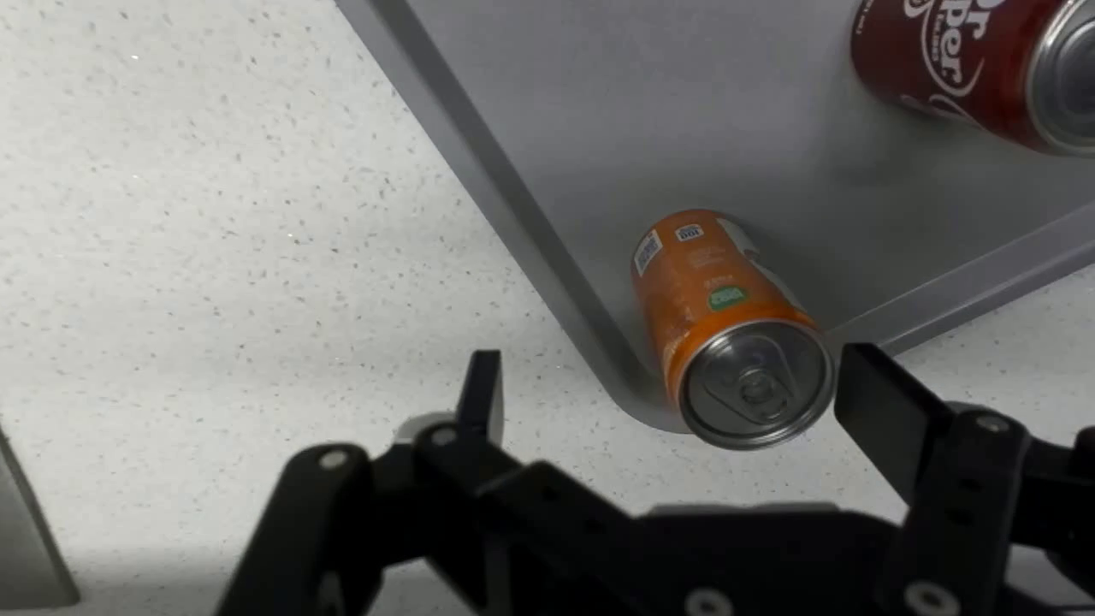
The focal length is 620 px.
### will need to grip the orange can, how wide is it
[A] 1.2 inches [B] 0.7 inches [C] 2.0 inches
C

